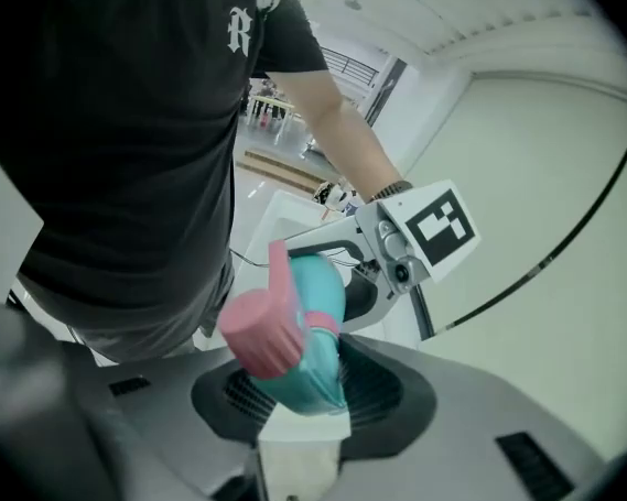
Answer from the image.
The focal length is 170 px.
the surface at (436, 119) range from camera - 1396 mm
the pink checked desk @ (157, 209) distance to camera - Not in this picture
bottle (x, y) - (317, 282)
